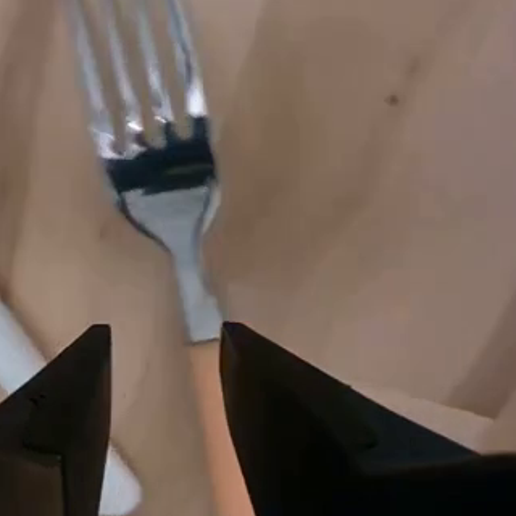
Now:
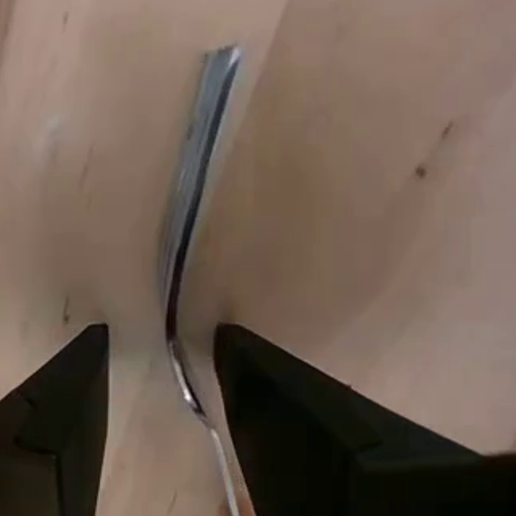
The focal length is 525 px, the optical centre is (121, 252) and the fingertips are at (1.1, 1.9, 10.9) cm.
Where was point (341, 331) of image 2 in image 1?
[328, 246]
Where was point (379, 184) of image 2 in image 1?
[359, 112]
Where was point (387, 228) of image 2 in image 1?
[367, 149]
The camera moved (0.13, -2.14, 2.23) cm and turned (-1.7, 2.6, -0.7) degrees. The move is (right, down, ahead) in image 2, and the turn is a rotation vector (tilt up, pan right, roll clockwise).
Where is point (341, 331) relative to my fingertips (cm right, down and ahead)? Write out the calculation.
In image 1: (328, 246)
Lens distortion: small
With the camera's turn undone = (328, 246) rotated by (1.7, -2.6, 0.7) degrees = (301, 233)
Disparity in y = 233 - 331 = -98 px
Pixels from centre = 233 - 252 = -19 px
Depth = (focal length * move down - pixels from centre * move ahead) / disparity = (525 * (-2.14) - (-19) * 2.23) / (-98) = (-1123.5 - (-42.37)) / (-98) = -1081.13 / (-98) = 11.0 cm
Right of the camera = (x - centre x) * depth / focal length = (341 - 121) * 11.0 / 525 = 4.6 cm
Down from the camera = (y - centre y) * depth / focal length = (331 - 252) * 11.0 / 525 = 1.7 cm
Offset = (right, down, depth) - fingertips = (4.6, 1.7, 11.0) - (1.1, 1.9, 10.9) = (3.5, -0.2, 0.1) cm
Between the fingers? maybe
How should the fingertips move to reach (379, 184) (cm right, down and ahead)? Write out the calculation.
In image 1: (359, 112)
Lens distortion: small
With the camera's turn undone = (359, 112) rotated by (1.7, -2.6, 0.7) degrees = (334, 101)
Disparity in y = 101 - 184 = -83 px
Pixels from centre = 101 - 252 = -151 px
Depth = (focal length * move down - pixels from centre * move ahead) / disparity = (525 * (-2.14) - (-151) * 2.23) / (-83) = (-1123.5 - (-336.73)) / (-83) = -786.77 / (-83) = 9.5 cm
Right of the camera = (x - centre x) * depth / focal length = (379 - 121) * 9.5 / 525 = 4.7 cm
Down from the camera = (y - centre y) * depth / focal length = (184 - 252) * 9.5 / 525 = -1.2 cm
Offset = (right, down, depth) - fingertips = (4.7, -1.2, 9.5) - (1.1, 1.9, 10.9) = (3.6, -3.1, -1.4) cm
Between the fingers? no
